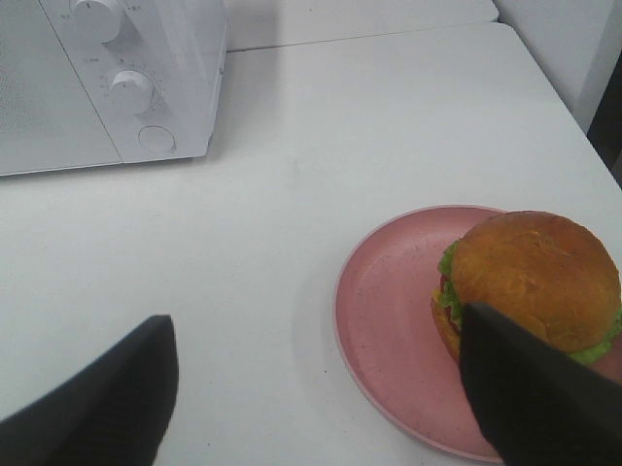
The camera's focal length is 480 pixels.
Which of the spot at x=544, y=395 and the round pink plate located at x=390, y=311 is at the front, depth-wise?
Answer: The spot at x=544, y=395 is nearer the lens.
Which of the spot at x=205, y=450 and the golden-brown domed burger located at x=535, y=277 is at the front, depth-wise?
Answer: The golden-brown domed burger located at x=535, y=277 is nearer the lens.
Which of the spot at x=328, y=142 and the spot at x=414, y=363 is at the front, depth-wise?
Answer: The spot at x=414, y=363 is nearer the lens.
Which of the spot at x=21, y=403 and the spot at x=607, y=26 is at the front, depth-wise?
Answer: The spot at x=21, y=403 is nearer the lens.
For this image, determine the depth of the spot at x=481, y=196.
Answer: It's 483 mm away.
